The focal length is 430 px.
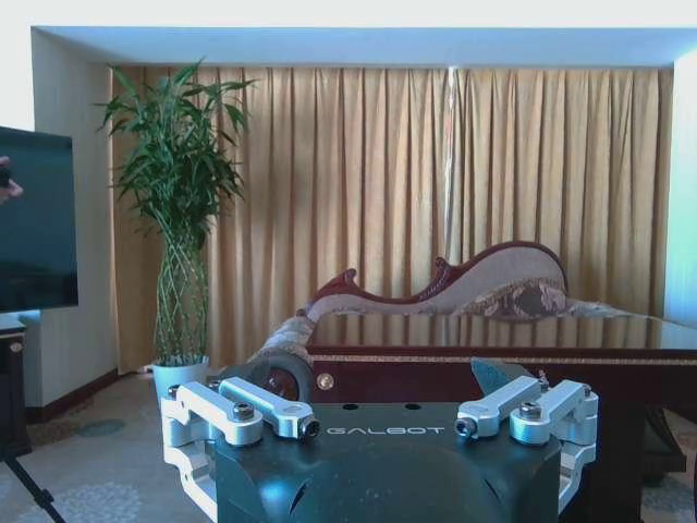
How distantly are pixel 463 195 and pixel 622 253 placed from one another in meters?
1.320

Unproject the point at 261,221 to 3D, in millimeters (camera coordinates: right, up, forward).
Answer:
(-671, 349, 3269)

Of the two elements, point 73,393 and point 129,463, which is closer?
point 129,463

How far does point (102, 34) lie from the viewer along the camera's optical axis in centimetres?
252.9

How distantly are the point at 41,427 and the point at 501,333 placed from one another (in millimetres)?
2642

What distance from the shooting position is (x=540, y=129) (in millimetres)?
3238

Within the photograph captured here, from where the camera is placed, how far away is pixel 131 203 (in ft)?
10.427

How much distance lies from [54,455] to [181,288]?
1.044m

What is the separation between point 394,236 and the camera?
3.252 meters

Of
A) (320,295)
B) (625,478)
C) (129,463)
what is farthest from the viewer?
(320,295)

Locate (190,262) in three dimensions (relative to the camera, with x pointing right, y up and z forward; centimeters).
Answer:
(-95.2, 3.3, 255.0)

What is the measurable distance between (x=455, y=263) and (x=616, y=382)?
215.2cm

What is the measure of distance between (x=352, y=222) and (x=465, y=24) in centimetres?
148.6

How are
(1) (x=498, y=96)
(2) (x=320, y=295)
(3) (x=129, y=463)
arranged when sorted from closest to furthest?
(3) (x=129, y=463)
(2) (x=320, y=295)
(1) (x=498, y=96)

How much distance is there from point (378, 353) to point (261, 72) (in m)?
2.758

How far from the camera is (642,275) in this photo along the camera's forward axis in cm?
325.4

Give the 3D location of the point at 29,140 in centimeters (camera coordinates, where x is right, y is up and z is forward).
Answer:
(-167.3, 66.7, 222.4)

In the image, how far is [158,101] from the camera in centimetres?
253.3

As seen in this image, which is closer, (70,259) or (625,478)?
(625,478)

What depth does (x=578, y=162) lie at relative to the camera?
10.604 feet

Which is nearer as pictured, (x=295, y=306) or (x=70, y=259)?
(x=70, y=259)

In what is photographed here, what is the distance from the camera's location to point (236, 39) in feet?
8.492

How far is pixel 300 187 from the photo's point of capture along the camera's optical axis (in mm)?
3252
